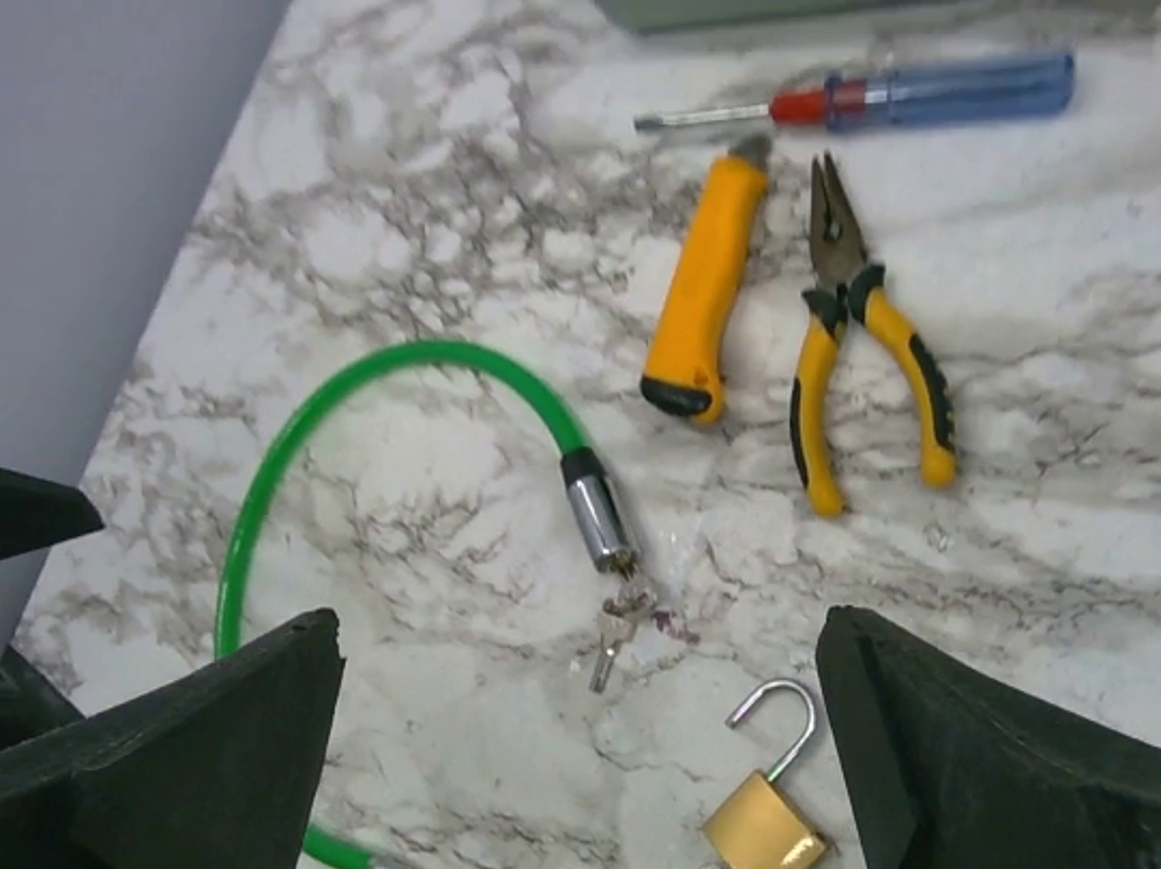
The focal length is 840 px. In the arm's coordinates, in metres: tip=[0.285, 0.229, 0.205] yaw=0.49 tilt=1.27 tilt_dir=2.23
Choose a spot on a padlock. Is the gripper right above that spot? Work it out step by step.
Padlock: at (756, 831)
Where the gripper would land: (864, 731)
Error right in the picture: about -0.039 m
Error up in the picture: about -0.033 m
Picture right, in the arm's axes = (cos(yaw), sin(yaw)) = (cos(0.49), sin(0.49)) = (0.882, 0.471)
Picture up, in the arm's axes = (-sin(yaw), cos(yaw)) = (-0.471, 0.882)
Move = error right * picture right + error up * picture up = -0.039 * (0.882, 0.471) + (-0.033) * (-0.471, 0.882) = (-0.019, -0.047) m
New position = tip + move = (0.285, 0.229) + (-0.019, -0.047) = (0.266, 0.182) m
Length of the move = sqrt((-0.019)^2 + (-0.047)^2) = 0.051 m
Lined up (within 0.02 m)? 0.051 >= 0.02, so no
